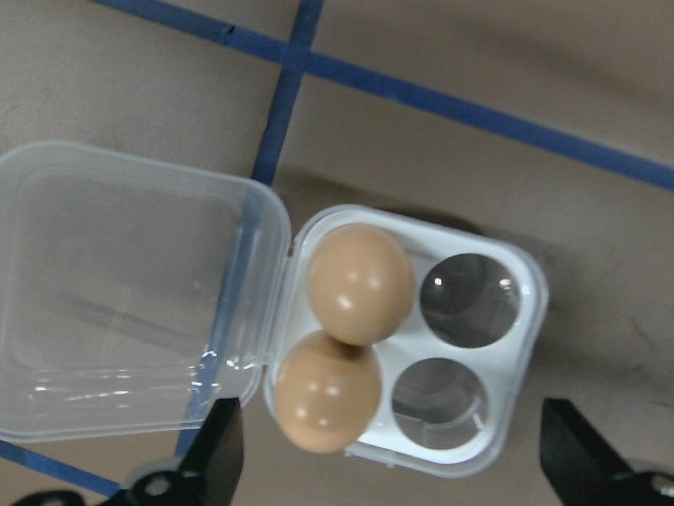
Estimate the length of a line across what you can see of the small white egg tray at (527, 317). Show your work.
True size ≈ 10.6 cm
Edge pixels: (372, 460), (433, 224)
Size in the image = √((433 − 372)² + (460 − 224)²) = 244 px
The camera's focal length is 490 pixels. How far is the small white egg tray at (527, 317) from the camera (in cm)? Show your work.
Depth = focal length × true size ÷ size in the image = 490 × 10.6 ÷ 244 = 21.3 cm
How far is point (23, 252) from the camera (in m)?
0.238
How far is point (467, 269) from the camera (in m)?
0.220
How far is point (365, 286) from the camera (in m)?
0.175
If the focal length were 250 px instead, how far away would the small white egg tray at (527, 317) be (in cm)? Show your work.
Depth = focal length × true size ÷ size in the image = 250 × 10.6 ÷ 244 = 10.9 cm
